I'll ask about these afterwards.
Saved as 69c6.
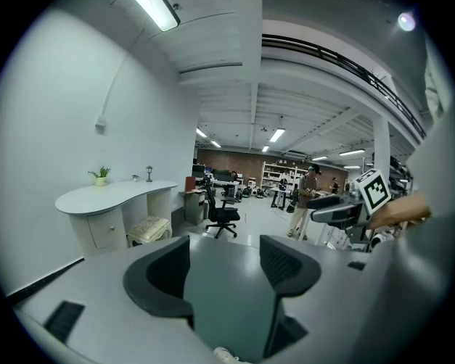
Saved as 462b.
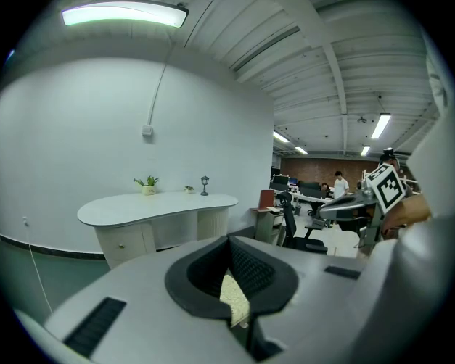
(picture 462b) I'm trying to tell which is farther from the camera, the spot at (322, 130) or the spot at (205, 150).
the spot at (322, 130)
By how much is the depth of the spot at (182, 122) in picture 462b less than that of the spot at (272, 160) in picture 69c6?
14 feet
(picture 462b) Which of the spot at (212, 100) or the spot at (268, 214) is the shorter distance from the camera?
the spot at (212, 100)
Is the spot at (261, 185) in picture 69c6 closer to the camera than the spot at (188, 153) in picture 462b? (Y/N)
N
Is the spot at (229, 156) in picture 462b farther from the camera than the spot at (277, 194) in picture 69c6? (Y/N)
N
